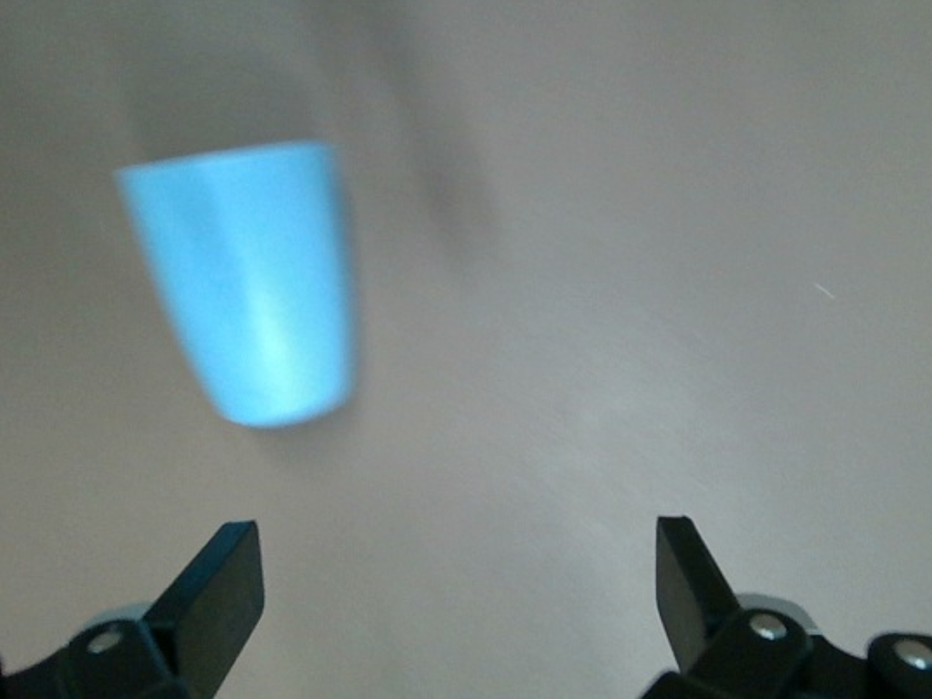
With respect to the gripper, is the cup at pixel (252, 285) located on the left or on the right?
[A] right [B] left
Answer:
B
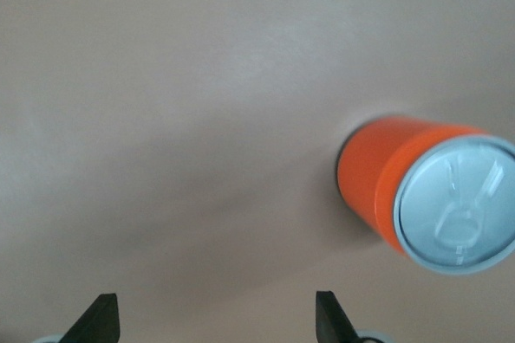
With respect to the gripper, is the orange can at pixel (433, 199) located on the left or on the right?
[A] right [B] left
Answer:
A
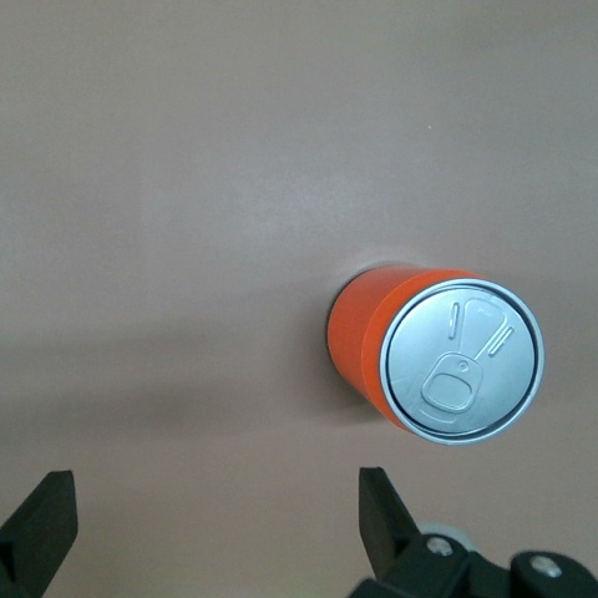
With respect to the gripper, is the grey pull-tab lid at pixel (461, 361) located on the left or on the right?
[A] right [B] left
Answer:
A
